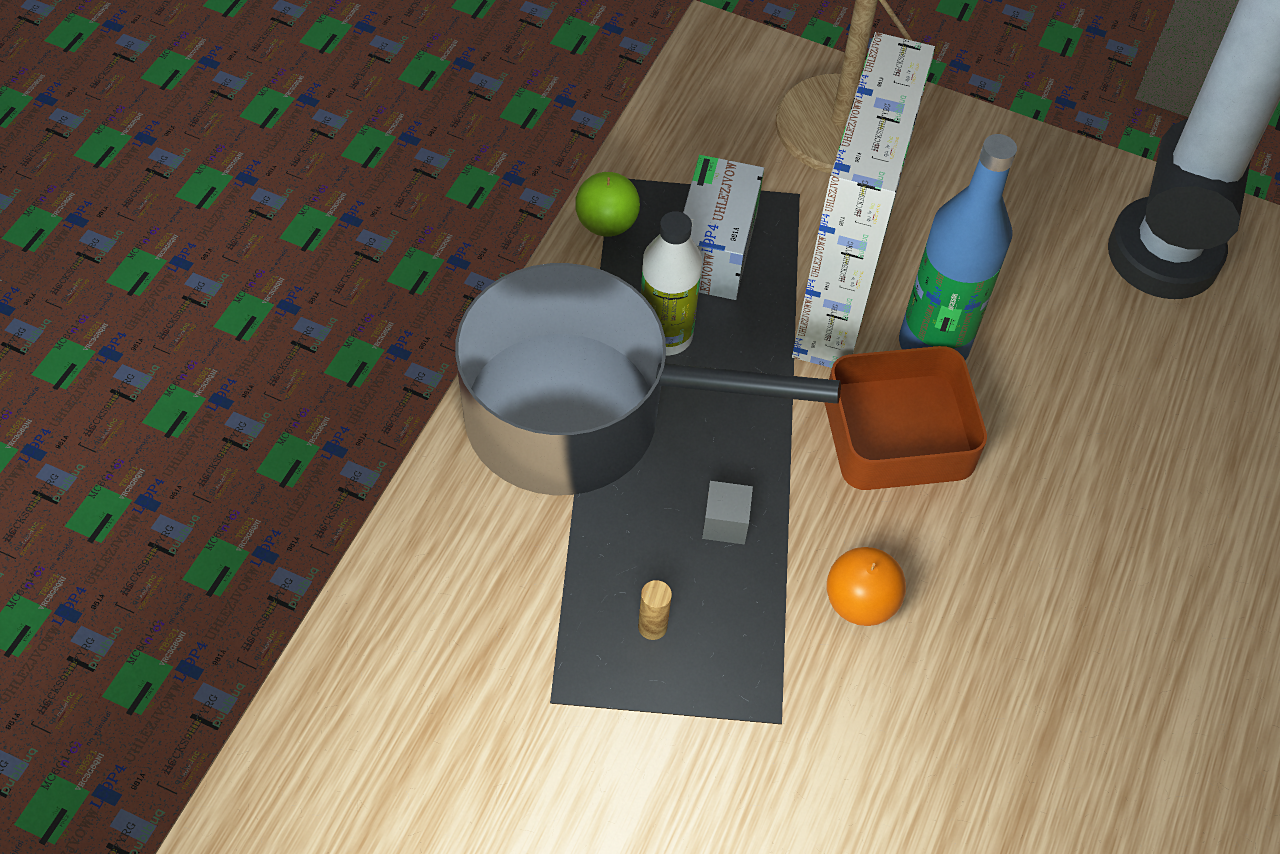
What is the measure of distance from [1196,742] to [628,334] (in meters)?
0.663

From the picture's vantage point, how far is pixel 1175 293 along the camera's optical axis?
5.794 feet

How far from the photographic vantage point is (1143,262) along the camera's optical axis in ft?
5.774

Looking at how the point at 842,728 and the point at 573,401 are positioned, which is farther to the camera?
the point at 573,401

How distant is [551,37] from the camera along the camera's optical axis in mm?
2852

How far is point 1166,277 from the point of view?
1.751 meters

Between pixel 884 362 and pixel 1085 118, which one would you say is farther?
pixel 1085 118

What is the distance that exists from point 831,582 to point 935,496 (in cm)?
17.5

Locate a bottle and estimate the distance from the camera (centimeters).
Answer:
[962, 257], 156.0 centimeters

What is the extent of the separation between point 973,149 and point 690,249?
0.463 meters

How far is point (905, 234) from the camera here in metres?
1.811

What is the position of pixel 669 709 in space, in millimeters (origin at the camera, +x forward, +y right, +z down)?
(1498, 27, 256)

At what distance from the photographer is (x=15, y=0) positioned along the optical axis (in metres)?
2.843

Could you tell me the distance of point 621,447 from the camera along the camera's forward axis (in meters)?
1.573

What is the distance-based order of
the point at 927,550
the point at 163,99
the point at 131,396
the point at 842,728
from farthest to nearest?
the point at 163,99 > the point at 131,396 > the point at 927,550 > the point at 842,728

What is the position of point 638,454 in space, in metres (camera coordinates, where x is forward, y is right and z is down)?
(1.623, -0.001, 0.027)

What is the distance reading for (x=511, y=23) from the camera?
2866mm

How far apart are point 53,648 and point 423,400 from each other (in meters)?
0.618
